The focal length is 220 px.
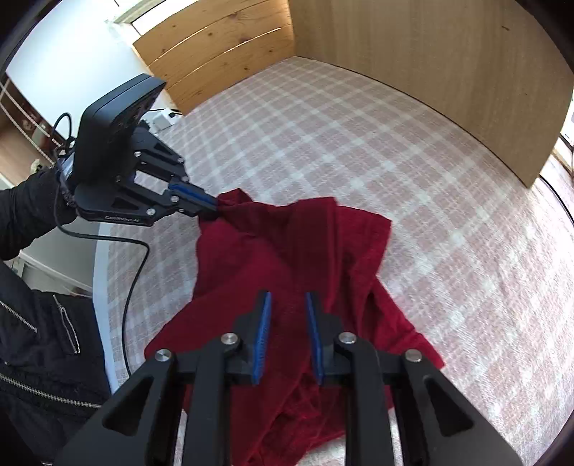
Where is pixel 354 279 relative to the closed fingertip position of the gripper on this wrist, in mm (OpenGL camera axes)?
(42, 12, -10)

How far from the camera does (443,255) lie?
134 mm

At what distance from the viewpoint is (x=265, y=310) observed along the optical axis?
9.4 cm

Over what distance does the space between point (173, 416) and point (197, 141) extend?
383 mm

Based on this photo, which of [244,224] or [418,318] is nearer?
[418,318]

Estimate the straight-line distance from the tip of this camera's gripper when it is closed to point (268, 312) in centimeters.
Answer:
3.2

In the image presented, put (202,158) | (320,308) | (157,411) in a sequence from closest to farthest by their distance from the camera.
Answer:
(157,411) → (320,308) → (202,158)

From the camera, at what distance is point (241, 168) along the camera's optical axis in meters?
0.25

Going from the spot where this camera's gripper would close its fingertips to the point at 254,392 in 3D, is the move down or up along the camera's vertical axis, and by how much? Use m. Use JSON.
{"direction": "down", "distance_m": 0.060}

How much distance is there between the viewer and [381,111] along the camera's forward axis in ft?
0.72

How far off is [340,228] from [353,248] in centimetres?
1.7

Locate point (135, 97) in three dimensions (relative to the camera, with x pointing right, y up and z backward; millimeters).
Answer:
(-100, 95, -98)

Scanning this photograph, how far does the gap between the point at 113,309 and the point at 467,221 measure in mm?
410

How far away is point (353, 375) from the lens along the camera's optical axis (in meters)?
0.06

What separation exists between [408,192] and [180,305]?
0.24 metres

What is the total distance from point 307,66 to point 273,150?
271 millimetres

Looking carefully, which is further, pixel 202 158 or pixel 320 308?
pixel 202 158

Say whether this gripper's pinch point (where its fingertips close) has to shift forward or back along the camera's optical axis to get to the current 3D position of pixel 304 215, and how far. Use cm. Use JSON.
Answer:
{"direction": "forward", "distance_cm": 3.9}

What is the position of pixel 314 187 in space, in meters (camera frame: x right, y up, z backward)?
(0.024, 0.049, -0.198)

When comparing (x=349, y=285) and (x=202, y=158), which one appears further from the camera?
(x=202, y=158)

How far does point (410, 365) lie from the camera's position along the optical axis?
5.7cm

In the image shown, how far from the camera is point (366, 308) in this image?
13.0 cm

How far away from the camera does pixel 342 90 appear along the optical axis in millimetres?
264

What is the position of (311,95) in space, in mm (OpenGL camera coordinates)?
(36, 216, -279)

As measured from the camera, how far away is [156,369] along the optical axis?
0.06 m

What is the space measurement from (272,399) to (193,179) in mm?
274

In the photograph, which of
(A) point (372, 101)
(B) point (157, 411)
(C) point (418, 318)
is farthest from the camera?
(A) point (372, 101)
